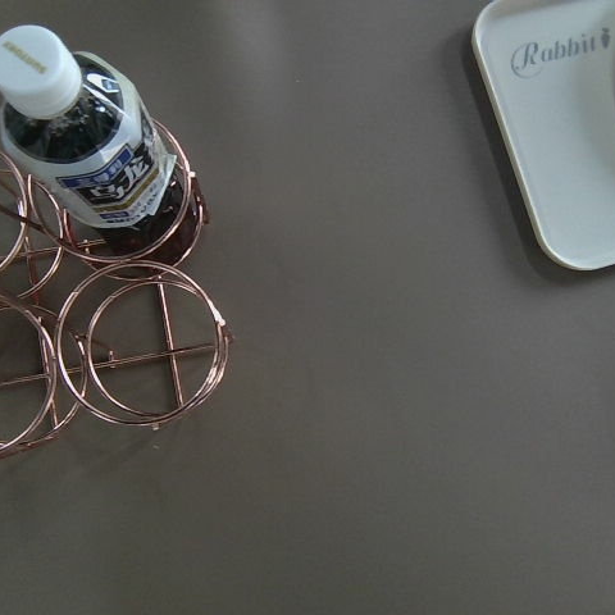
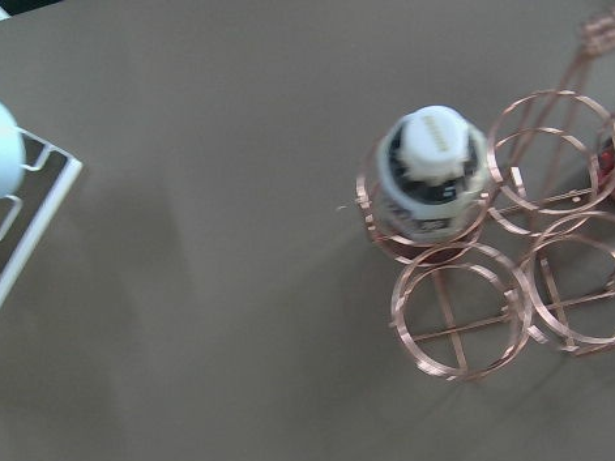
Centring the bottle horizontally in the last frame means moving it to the left.
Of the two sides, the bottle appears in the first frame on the left.
